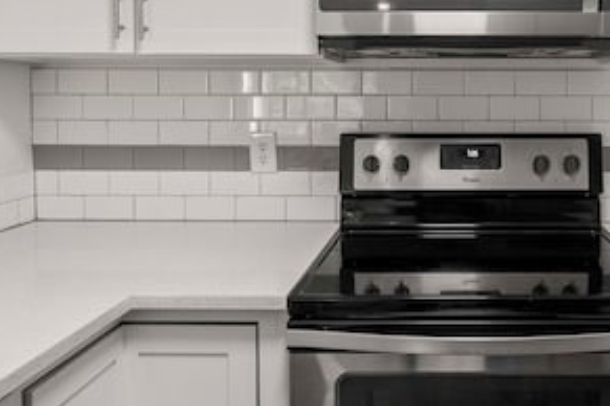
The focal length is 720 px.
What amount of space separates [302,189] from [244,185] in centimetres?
17

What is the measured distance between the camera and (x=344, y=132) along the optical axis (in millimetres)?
2045

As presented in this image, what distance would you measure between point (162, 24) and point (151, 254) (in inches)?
21.7

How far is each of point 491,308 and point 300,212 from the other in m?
0.87

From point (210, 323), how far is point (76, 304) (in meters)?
0.25

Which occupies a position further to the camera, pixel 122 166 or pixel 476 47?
pixel 122 166

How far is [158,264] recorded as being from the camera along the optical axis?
5.63 feet

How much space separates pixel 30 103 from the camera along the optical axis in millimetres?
2232

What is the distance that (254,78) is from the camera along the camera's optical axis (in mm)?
2108

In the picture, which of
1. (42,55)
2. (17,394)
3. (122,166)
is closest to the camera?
(17,394)

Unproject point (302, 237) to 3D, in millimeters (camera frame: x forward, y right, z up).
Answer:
(1960, 1, -87)

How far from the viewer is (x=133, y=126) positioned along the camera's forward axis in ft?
7.19

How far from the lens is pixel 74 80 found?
220cm

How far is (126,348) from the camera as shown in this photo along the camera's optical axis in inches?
61.2

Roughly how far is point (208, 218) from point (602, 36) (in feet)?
4.05

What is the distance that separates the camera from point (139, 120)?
2184mm

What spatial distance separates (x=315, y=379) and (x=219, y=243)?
56cm

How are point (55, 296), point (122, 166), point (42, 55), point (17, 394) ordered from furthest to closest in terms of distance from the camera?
1. point (122, 166)
2. point (42, 55)
3. point (55, 296)
4. point (17, 394)

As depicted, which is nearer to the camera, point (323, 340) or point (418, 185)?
point (323, 340)

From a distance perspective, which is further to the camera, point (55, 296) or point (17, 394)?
point (55, 296)

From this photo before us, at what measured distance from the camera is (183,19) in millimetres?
1781

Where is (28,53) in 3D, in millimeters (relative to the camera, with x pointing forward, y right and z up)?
(1855, -654, 369)

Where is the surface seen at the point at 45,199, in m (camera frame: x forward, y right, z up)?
(2.28, -0.74, 0.02)
